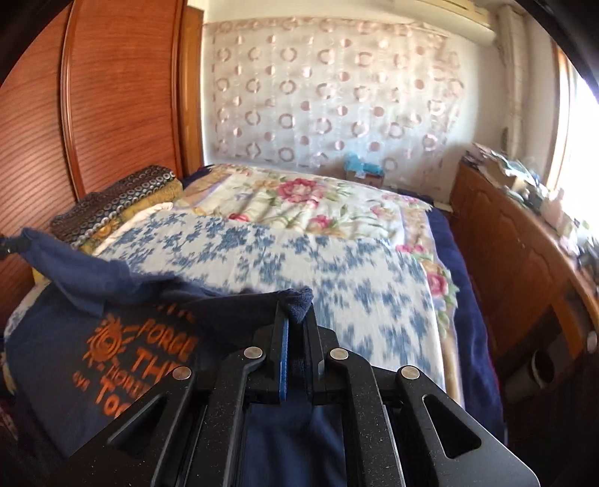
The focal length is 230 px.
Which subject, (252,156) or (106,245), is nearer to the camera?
(106,245)

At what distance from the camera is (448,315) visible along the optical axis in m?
0.558

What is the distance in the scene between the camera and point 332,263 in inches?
13.00

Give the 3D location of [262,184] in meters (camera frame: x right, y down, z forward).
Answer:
(-0.165, -0.347, 1.220)

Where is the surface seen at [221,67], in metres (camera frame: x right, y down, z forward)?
(-0.653, -1.662, 1.560)

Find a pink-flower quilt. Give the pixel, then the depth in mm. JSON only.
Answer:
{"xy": [318, 202], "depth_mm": 1075}

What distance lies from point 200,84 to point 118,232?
6.898 feet

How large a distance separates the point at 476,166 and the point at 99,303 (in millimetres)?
2113

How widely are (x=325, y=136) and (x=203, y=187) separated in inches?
47.81

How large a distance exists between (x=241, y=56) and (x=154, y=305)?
85.76 inches

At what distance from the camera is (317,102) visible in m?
1.634

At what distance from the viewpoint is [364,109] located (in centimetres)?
157.6

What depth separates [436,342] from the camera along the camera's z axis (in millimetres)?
216

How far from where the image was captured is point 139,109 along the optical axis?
2.597 ft

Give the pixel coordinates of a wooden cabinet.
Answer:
(517, 255)

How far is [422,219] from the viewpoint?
1.041m

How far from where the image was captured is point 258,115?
71.02 inches

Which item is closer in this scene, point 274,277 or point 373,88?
point 274,277

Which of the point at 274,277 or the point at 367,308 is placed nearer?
the point at 367,308
